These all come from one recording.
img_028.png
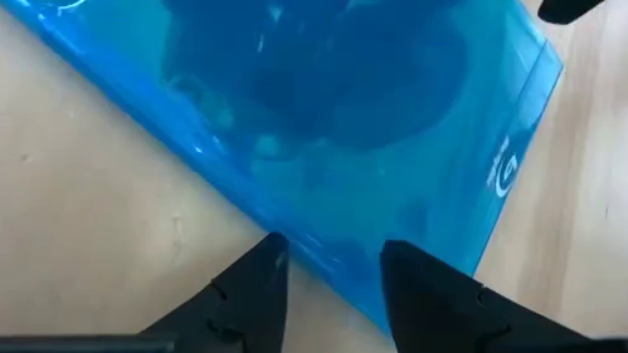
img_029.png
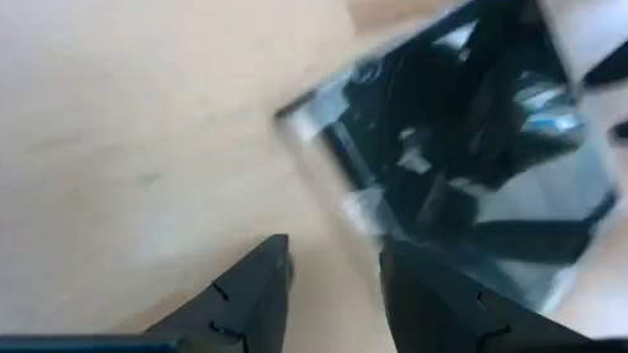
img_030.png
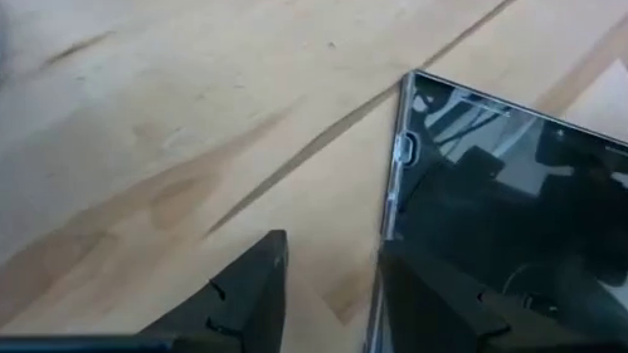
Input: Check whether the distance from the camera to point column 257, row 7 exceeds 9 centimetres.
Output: yes
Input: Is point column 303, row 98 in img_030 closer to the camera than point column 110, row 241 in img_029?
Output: no
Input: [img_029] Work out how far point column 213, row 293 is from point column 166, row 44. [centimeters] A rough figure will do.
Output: 7 centimetres
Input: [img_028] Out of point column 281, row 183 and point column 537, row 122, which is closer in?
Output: point column 281, row 183
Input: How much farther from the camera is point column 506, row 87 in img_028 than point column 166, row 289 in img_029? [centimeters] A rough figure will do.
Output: 8 centimetres
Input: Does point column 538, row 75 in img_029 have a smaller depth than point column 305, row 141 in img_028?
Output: no
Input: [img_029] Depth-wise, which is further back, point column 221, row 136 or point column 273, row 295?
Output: point column 221, row 136
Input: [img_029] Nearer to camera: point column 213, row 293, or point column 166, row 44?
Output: point column 213, row 293
